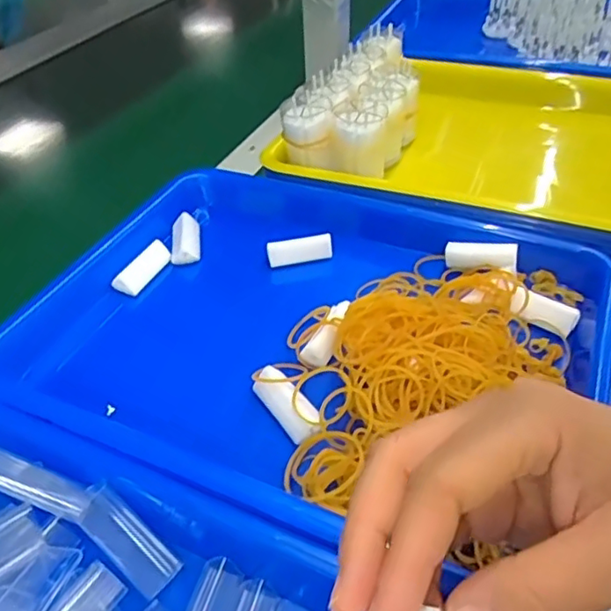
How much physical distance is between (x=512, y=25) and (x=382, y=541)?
0.735 metres

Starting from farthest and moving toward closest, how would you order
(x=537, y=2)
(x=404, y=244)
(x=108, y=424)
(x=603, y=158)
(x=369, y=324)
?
1. (x=537, y=2)
2. (x=603, y=158)
3. (x=404, y=244)
4. (x=369, y=324)
5. (x=108, y=424)

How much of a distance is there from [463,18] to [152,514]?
77.9cm

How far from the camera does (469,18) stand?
78.4 cm

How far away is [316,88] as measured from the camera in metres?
0.464

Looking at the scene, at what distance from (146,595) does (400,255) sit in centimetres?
27.3

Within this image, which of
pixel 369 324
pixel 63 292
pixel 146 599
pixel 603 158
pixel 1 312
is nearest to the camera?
pixel 146 599

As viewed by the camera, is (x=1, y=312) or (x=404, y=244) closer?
(x=404, y=244)

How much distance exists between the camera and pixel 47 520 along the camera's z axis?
272 millimetres

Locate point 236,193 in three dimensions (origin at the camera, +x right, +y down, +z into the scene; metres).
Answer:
(-0.055, -0.088, 0.458)

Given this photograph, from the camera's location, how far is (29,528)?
0.271m

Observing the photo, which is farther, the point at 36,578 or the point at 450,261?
the point at 450,261

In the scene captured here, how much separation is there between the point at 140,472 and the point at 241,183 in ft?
0.834

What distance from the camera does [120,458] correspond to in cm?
28.0

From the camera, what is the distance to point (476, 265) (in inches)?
15.31

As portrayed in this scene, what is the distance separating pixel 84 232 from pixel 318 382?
4.427 feet

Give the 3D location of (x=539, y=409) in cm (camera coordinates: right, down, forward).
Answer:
(7.1, 3.1, 17.7)

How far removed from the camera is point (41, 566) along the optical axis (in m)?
0.262

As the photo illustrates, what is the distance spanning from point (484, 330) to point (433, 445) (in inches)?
5.90

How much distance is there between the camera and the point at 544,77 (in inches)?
22.05

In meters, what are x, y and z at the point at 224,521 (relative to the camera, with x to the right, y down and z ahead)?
(-0.036, 0.095, 0.258)

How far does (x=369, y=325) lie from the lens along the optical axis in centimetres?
31.9

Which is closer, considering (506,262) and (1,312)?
(506,262)
